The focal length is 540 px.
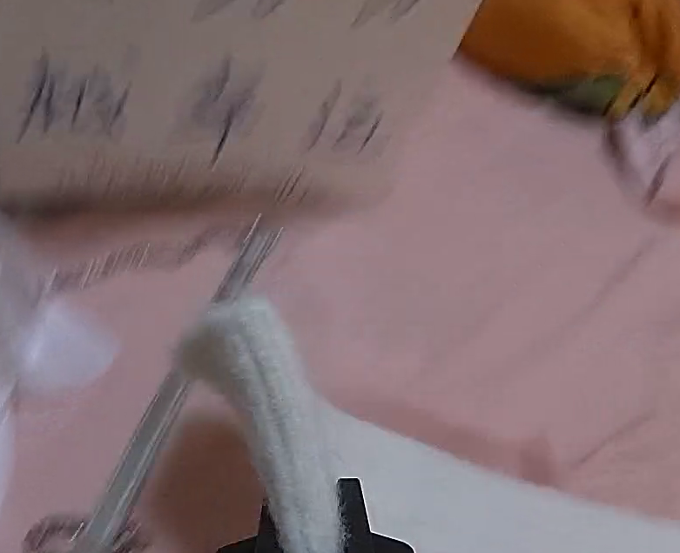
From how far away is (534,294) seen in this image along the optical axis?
0.297 m

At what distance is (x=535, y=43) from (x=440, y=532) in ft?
1.694

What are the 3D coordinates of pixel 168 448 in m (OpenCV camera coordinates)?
(-0.069, 0.068, 0.200)

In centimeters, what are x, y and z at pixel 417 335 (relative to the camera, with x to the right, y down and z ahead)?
(3.8, 2.9, 26.1)

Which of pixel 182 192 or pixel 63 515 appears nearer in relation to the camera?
pixel 63 515

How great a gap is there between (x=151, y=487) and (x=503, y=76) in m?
0.560

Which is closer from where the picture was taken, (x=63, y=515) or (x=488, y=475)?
(x=63, y=515)

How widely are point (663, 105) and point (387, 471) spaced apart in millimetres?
563

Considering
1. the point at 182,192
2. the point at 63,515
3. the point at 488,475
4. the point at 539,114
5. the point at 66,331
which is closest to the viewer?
the point at 63,515

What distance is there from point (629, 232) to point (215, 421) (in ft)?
1.098

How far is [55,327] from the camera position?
0.232 meters

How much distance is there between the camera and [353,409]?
0.222m

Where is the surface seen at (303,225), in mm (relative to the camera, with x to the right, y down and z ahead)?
(-22, -31, 325)

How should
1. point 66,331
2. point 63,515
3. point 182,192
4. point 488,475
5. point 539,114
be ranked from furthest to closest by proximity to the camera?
point 539,114 → point 182,192 → point 66,331 → point 488,475 → point 63,515

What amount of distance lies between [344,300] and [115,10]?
178 mm

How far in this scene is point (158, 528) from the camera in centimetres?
17.3

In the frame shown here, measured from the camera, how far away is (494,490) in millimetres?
195

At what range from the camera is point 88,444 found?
19.4 cm

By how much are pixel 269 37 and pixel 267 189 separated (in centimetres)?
11.0

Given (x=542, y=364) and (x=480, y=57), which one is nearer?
(x=542, y=364)

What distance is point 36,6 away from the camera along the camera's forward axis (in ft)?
0.553

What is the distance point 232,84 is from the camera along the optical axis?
23.8cm

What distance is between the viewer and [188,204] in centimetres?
31.2
